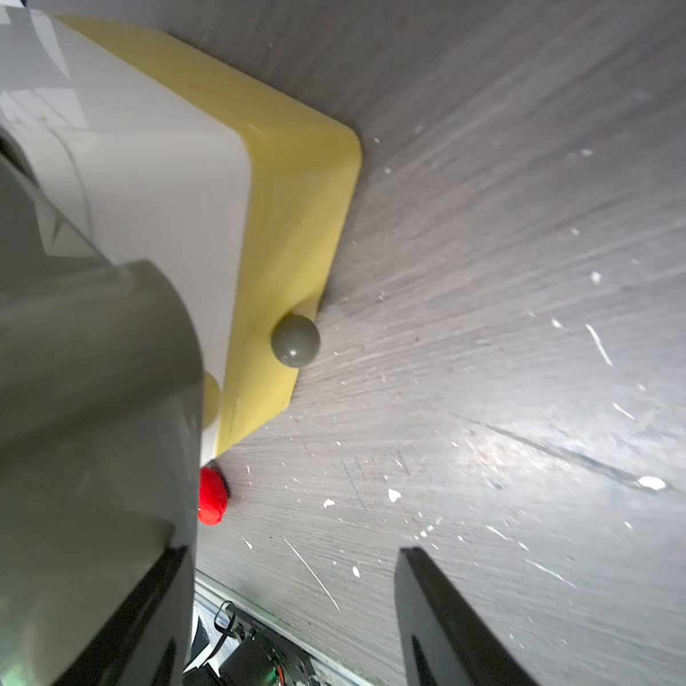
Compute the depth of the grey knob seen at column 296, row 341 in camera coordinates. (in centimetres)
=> 21.2 cm
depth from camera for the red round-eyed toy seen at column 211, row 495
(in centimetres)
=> 43.7 cm
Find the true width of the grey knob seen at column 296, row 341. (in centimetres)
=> 2.7 cm
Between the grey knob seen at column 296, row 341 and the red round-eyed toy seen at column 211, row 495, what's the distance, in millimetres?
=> 293 mm
